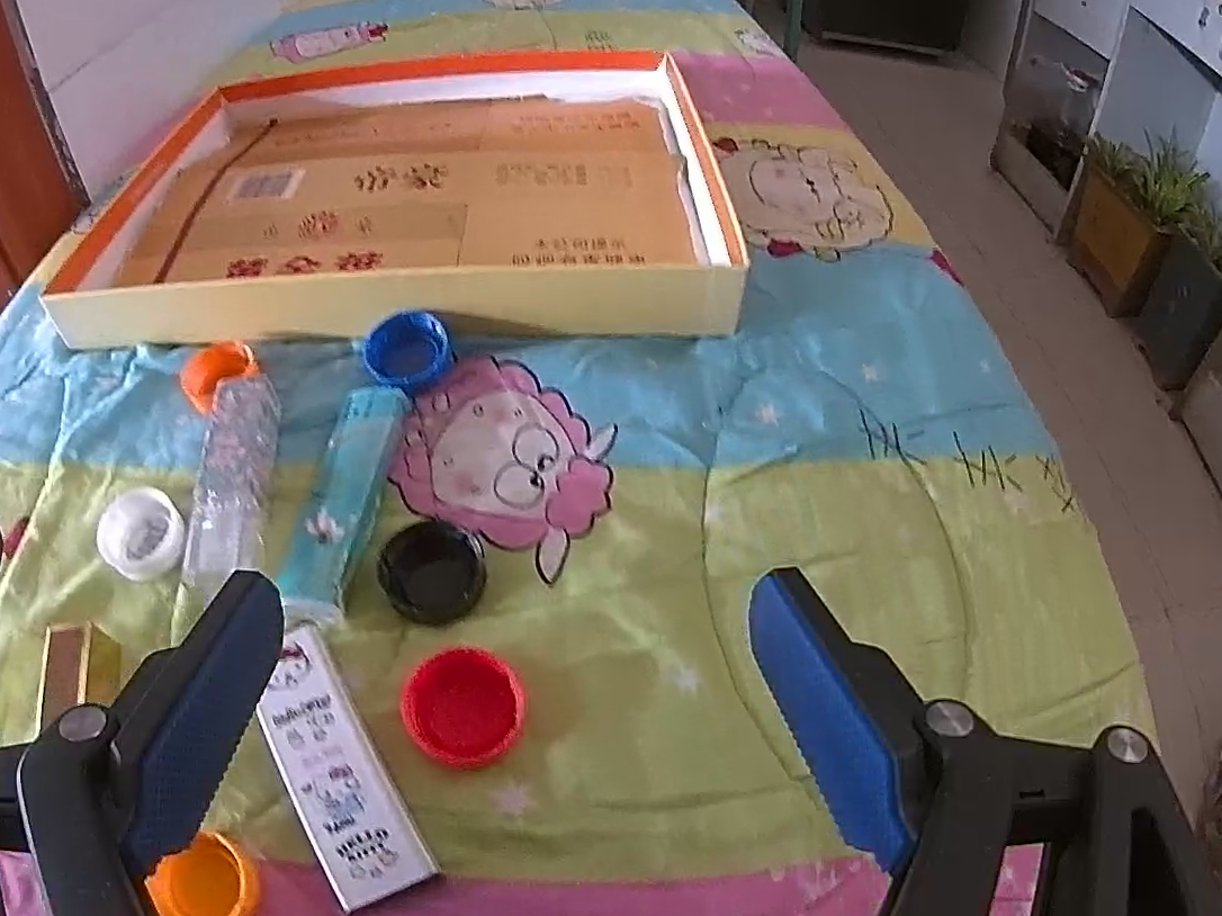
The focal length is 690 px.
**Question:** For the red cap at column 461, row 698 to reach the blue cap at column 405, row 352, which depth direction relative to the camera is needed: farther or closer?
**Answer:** Farther

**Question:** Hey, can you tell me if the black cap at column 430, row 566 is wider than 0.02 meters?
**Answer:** Yep

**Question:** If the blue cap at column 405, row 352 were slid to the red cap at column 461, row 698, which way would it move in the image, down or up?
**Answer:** Down

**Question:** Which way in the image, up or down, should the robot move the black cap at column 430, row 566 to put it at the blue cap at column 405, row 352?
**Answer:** Up

